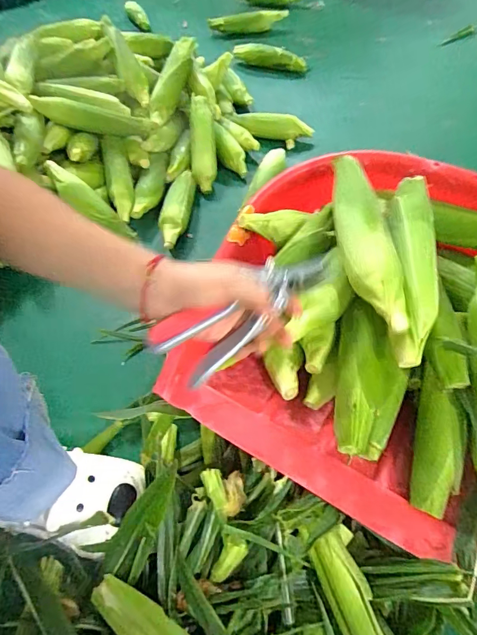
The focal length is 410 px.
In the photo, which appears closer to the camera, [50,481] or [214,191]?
[50,481]

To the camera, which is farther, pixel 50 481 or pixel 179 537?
pixel 179 537

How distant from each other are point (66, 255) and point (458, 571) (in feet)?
1.46

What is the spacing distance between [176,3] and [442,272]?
5.750ft

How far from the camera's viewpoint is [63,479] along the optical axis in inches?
15.92

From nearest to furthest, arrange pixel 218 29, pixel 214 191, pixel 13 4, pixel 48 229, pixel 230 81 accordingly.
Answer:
pixel 48 229, pixel 214 191, pixel 230 81, pixel 218 29, pixel 13 4

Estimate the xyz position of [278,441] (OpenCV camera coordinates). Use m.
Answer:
(0.047, 0.144, 0.479)

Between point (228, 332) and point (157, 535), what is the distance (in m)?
0.25

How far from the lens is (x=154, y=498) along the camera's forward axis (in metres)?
0.44

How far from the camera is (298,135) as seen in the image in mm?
1009

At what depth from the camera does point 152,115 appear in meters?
0.93

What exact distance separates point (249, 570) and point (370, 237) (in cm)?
37.6

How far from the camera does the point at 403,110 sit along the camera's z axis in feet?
3.58

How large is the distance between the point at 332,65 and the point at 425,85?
259 millimetres

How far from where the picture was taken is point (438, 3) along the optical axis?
4.860 feet

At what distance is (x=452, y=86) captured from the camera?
1.11 metres

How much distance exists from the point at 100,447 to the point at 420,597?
43.4 cm

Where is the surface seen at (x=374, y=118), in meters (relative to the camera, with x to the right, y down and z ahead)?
(0.360, -0.524, 1.084)

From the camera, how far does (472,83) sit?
1.13 m

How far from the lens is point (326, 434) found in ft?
1.63

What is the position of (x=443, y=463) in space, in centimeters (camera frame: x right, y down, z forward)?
(22.2, 15.8, 44.5)

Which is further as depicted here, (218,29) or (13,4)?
(13,4)

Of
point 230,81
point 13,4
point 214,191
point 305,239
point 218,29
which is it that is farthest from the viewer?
point 13,4
